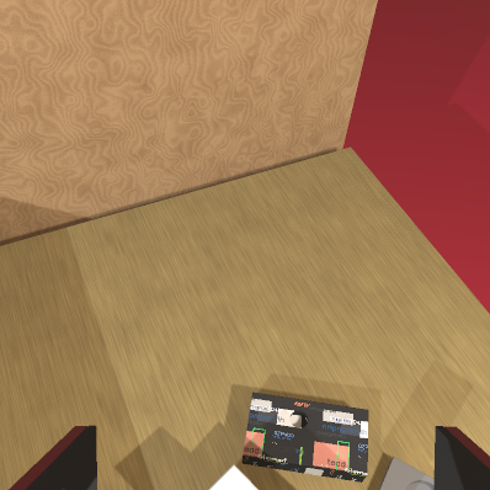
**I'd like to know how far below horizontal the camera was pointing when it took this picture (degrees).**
Approx. 50 deg.

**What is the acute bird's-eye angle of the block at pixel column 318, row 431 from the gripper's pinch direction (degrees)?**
Approx. 8 deg.

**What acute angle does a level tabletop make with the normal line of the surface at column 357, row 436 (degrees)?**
Approx. 90 deg.

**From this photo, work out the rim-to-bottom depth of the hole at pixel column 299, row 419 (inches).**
Approx. 0.4 inches.

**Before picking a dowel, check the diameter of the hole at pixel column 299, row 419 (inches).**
Approx. 0.7 inches.

